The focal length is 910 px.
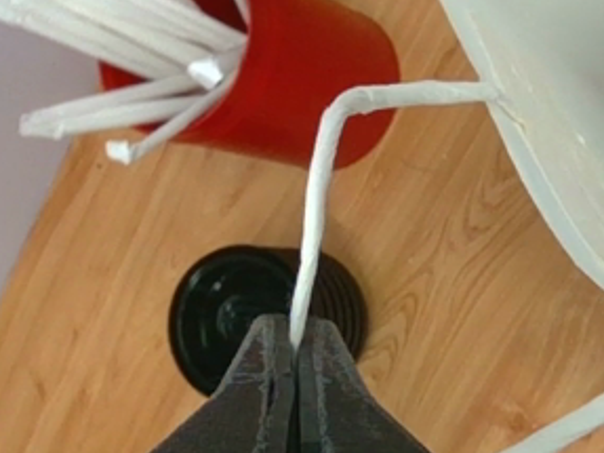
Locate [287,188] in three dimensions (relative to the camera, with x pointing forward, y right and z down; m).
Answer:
(0.605, -0.010, -0.025)

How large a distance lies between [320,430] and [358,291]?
458 mm

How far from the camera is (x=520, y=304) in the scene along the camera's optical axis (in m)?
0.511

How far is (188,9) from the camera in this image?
1.595 ft

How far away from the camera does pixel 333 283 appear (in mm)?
529

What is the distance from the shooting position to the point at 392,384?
1.811 ft

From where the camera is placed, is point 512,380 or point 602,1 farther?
point 512,380

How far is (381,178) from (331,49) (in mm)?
100

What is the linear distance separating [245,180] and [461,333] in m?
0.189

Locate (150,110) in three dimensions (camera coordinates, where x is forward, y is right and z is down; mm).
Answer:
(477, -79, -61)

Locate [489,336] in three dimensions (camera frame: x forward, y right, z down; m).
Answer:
(0.520, 0.107, 0.063)

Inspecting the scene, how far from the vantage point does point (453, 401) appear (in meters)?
0.530

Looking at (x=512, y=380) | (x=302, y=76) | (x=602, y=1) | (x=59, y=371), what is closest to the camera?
(x=602, y=1)

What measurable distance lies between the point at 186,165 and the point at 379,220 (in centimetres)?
16.5

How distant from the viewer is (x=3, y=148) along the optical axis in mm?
683

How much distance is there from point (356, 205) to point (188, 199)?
0.140 m

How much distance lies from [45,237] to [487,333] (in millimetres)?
384

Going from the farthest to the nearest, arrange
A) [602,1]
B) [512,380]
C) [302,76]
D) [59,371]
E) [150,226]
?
1. [59,371]
2. [150,226]
3. [512,380]
4. [302,76]
5. [602,1]

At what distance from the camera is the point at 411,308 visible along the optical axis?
0.549 meters

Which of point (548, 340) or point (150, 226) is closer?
point (548, 340)

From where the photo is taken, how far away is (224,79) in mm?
488

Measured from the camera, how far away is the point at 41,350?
731 millimetres
